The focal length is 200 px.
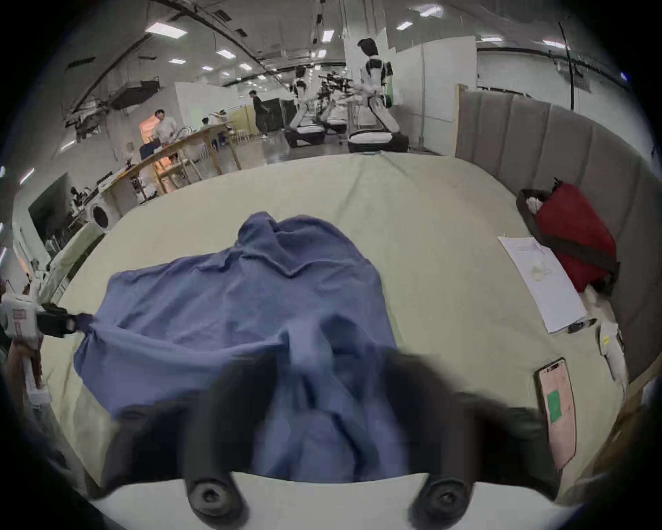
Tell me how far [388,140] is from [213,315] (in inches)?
88.22

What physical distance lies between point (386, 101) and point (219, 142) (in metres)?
5.588

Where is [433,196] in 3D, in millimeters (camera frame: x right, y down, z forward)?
(249, -169, 417)

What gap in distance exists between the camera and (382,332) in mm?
193

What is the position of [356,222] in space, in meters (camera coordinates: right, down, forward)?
(0.047, -0.079, 0.356)

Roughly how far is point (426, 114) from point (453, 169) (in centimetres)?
254.0

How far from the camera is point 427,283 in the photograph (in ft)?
0.797

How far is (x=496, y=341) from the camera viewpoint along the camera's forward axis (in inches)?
6.64

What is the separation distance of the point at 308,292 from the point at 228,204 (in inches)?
16.73

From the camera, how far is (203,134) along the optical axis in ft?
3.754

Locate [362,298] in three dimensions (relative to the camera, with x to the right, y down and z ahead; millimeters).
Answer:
(37, 39, 221)

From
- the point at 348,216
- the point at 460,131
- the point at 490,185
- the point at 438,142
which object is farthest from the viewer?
the point at 438,142

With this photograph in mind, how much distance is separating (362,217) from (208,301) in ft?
0.990

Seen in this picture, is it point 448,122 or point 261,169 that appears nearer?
point 261,169

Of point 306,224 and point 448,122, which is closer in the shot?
point 306,224

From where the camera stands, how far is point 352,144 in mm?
1932

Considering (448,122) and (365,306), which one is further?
(448,122)

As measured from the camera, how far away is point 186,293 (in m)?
0.244

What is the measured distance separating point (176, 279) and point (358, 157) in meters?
0.739

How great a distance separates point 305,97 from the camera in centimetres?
242.4

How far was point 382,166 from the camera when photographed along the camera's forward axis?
1.969ft

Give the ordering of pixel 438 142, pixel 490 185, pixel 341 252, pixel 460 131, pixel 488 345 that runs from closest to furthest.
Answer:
pixel 488 345 → pixel 341 252 → pixel 490 185 → pixel 460 131 → pixel 438 142

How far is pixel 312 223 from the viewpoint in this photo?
0.302m
